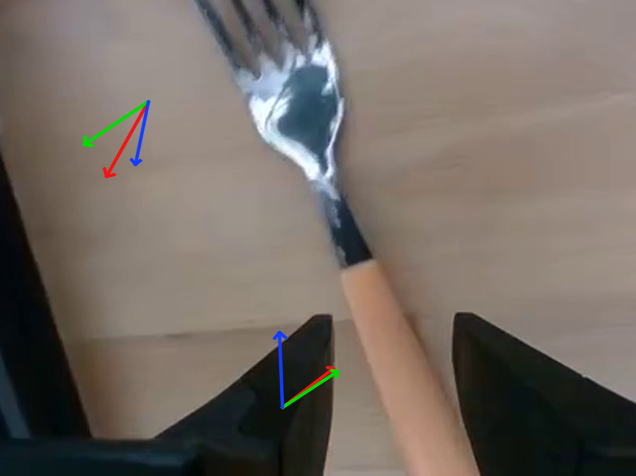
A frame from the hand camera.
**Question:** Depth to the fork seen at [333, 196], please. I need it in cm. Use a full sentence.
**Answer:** The range from the camera to the fork seen at [333, 196] is 13 cm.

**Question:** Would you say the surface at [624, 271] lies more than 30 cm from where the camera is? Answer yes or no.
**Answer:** No.

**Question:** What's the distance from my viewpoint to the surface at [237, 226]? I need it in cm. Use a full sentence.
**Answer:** The surface at [237, 226] appears at a camera distance of 13 cm.

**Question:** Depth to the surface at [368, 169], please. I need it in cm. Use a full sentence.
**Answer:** The picture puts the surface at [368, 169] at a depth of 13 cm.

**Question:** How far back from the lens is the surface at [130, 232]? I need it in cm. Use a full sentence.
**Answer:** Looking through the camera, the surface at [130, 232] is about 14 cm away.

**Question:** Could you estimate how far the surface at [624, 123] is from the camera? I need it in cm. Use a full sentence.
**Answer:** The z-distance from the camera to the surface at [624, 123] is 11 cm.

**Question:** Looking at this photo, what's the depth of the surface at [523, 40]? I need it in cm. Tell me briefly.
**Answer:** The surface at [523, 40] is at a depth of 11 cm.

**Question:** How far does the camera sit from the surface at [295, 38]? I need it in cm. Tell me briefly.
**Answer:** The surface at [295, 38] is at a depth of 12 cm.

